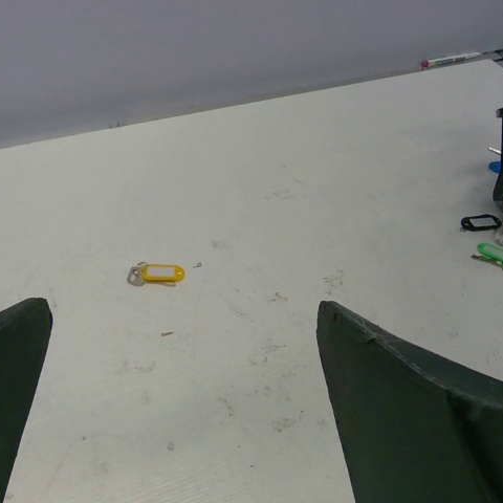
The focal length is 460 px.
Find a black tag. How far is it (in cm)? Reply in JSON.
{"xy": [480, 220], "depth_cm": 55.2}
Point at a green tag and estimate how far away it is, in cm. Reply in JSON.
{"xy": [496, 255], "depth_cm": 51.5}
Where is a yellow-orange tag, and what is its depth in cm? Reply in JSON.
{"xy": [160, 272], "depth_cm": 50.0}
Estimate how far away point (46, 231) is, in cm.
54.2
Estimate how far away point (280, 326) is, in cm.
46.3
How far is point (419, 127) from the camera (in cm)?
67.6
